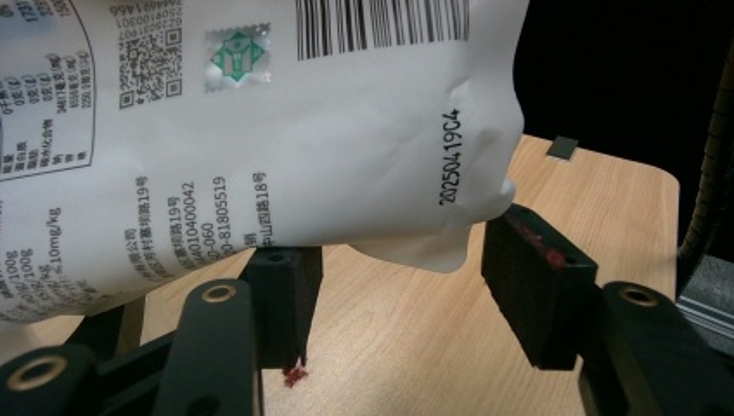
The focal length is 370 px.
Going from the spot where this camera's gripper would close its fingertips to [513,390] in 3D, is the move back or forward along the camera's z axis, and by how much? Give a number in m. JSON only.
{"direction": "forward", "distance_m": 0.054}

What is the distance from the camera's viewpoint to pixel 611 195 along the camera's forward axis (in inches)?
11.43

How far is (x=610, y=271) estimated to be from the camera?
0.225 meters

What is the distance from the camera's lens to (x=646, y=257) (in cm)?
23.5

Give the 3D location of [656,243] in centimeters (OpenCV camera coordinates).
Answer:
(19.1, 2.2, 24.5)

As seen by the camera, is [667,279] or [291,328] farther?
[667,279]

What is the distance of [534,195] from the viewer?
29.0 centimetres

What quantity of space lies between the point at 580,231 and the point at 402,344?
0.509ft

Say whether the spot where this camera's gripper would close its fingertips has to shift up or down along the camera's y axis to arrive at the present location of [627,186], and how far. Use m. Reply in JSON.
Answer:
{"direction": "up", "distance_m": 0.025}

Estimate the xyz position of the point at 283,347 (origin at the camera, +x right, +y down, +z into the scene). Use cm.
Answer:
(-1.7, 2.7, 7.4)

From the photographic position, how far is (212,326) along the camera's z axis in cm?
5.8

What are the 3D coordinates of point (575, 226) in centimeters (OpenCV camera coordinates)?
(14.4, 1.1, 25.9)

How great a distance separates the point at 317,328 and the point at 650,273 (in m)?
0.201

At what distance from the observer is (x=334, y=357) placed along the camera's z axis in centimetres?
17.9

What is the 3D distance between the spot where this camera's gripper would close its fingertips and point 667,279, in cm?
20.2

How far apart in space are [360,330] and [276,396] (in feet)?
0.165

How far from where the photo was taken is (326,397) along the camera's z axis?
0.536 feet

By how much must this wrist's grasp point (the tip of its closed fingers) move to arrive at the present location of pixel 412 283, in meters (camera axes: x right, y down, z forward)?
(0.016, 0.037, 0.105)

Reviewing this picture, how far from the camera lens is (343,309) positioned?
20.2 cm

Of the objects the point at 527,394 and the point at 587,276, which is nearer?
the point at 587,276

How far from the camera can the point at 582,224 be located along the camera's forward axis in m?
0.262

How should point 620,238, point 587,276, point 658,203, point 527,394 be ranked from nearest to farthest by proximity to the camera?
point 587,276 → point 527,394 → point 620,238 → point 658,203

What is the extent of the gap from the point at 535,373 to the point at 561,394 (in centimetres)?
1.3

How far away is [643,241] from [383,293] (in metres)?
0.180

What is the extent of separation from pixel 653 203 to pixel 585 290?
0.912 feet

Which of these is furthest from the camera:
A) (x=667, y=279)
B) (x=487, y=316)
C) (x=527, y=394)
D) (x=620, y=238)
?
(x=620, y=238)

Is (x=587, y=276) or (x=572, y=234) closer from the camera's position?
(x=587, y=276)
